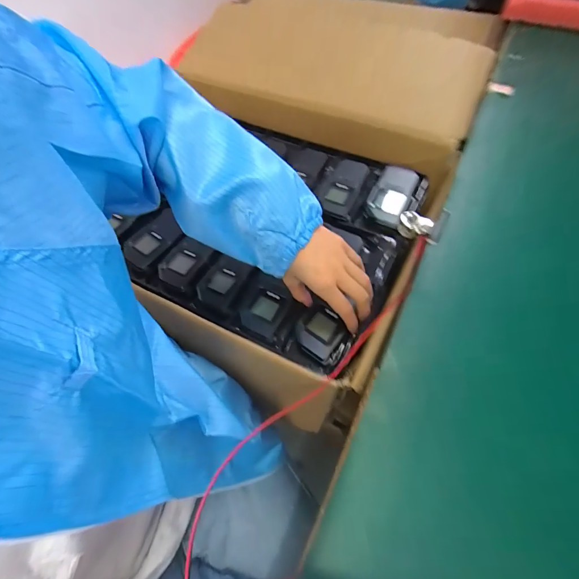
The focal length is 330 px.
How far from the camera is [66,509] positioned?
187 mm

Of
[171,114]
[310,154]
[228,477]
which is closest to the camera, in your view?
[171,114]

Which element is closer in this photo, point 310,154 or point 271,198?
point 271,198

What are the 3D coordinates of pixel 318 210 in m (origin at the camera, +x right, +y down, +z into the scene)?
(0.032, -0.086, 0.356)

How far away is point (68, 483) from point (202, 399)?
152 millimetres

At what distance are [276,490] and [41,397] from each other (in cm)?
32.6

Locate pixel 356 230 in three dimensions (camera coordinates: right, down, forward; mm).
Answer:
(96, -86, 472)

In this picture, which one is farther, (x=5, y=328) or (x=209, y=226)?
(x=209, y=226)

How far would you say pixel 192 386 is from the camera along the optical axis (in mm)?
338

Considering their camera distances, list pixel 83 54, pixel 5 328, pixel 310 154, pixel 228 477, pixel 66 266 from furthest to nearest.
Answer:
pixel 310 154
pixel 228 477
pixel 83 54
pixel 66 266
pixel 5 328

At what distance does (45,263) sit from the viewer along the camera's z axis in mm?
180

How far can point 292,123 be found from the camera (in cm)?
58.9

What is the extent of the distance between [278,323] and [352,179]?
0.866 feet

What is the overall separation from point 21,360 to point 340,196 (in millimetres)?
434

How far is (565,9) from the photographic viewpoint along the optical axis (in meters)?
0.452

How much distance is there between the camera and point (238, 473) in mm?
382

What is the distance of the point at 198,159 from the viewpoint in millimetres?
318

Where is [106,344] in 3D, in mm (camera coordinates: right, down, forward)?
(-121, 36, 216)

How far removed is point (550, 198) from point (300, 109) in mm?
395

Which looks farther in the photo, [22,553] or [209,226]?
[209,226]

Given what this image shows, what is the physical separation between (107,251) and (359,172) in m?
0.406

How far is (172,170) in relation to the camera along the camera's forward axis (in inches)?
12.43

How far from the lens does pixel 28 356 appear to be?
16.2 centimetres
